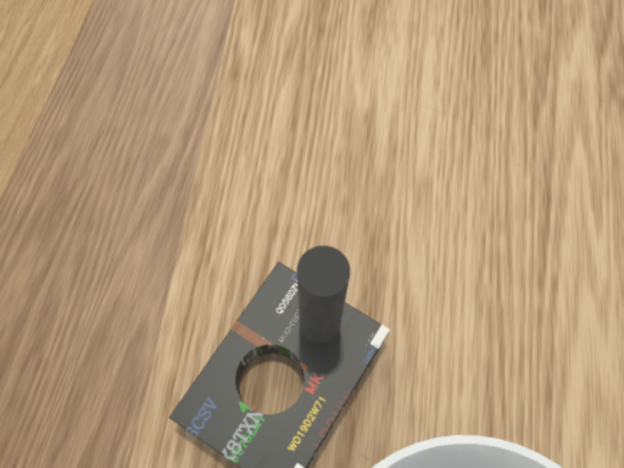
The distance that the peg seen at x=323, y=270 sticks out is 7.0 centimetres.
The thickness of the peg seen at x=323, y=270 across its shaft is 1.8 centimetres.
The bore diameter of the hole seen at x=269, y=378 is 2.9 centimetres.
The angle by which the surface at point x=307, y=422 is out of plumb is 90°.
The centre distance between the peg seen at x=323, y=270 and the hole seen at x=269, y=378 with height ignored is 3.2 centimetres.
